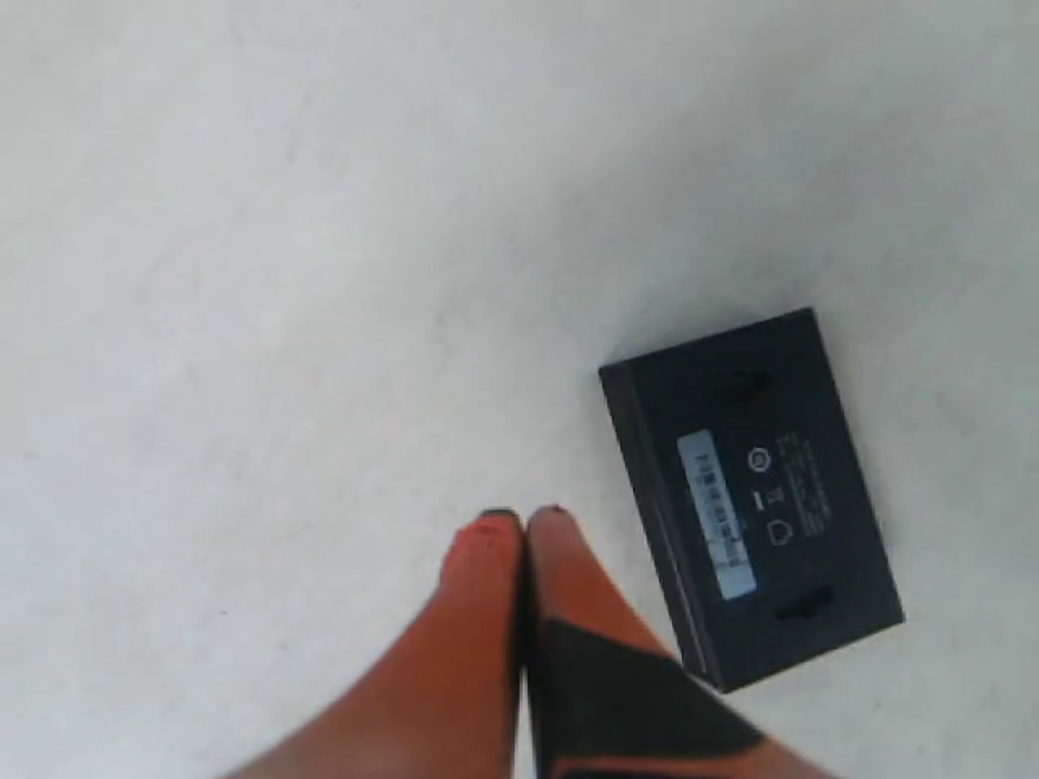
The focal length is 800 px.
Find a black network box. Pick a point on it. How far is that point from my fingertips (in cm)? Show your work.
Where the fingertips would meet: at (529, 566), depth ≈ 12.0 cm
Black network box: at (763, 534), depth ≈ 19.4 cm
Forward = object depth − fingertip depth = 19.4 − 12.0 = 7.4 cm
Right of the fingertips ≈ 5.8 cm
Down from the fingertips ≈ 1.2 cm
Total distance = √(forward² + right² + down²) = √(7.4² + 5.8² + 1.2²) = 9.5 cm
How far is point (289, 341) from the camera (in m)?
0.19
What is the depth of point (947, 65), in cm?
24.3
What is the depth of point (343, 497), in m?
0.20
